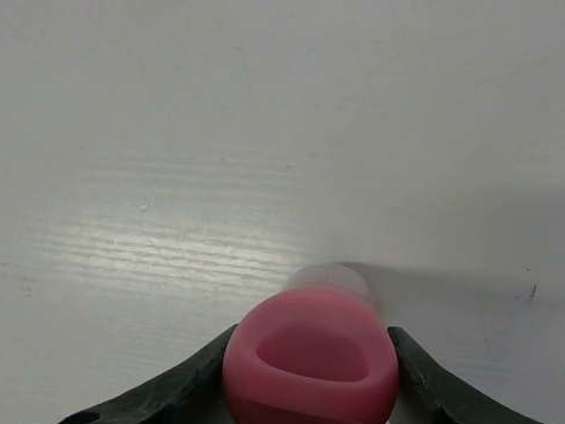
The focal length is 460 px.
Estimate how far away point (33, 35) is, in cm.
22.6
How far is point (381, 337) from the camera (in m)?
0.116
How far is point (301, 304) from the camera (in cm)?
11.8
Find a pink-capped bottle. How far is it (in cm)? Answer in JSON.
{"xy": [309, 364], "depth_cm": 11.2}
